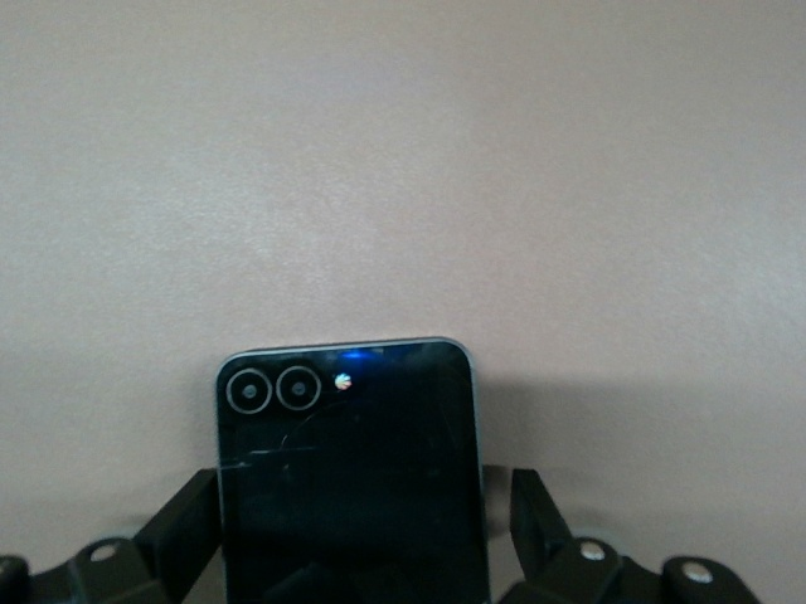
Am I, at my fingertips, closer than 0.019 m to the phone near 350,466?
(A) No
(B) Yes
(A)
